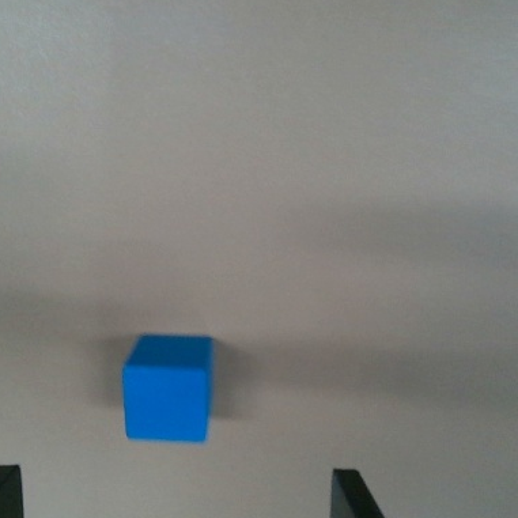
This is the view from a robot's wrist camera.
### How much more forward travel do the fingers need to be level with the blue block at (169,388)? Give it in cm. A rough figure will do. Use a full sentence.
Along the gripper's pointing direction, the blue block at (169,388) lies ahead of the fingertips by 14 centimetres.

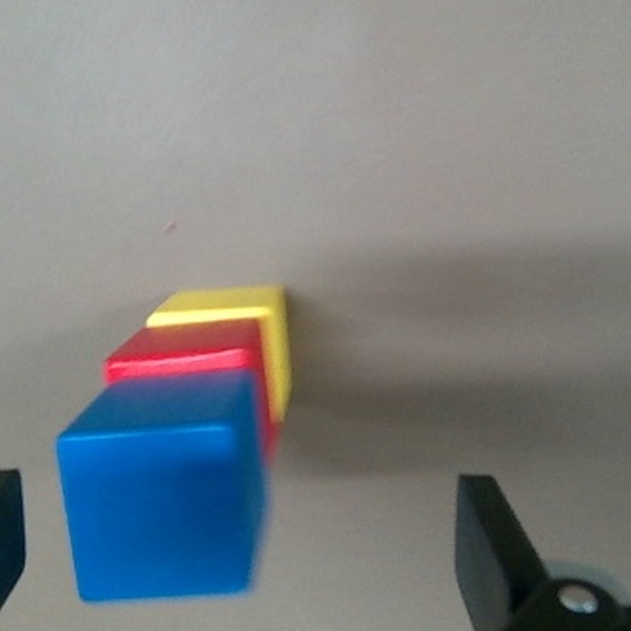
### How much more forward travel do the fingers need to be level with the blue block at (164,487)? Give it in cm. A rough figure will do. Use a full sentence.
Along the gripper's pointing direction, the blue block at (164,487) lies ahead of the fingertips by 2 centimetres.

